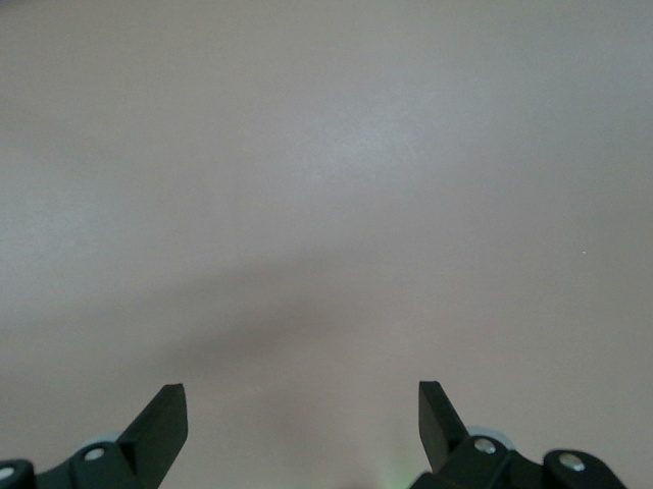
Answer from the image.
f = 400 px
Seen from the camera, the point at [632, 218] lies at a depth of 24.7 in.
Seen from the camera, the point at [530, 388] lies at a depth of 26.3 in.
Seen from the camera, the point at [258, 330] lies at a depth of 25.5 in.
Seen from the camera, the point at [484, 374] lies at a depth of 26.1 in.
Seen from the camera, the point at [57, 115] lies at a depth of 23.5 in.
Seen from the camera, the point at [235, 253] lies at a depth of 24.7 in.
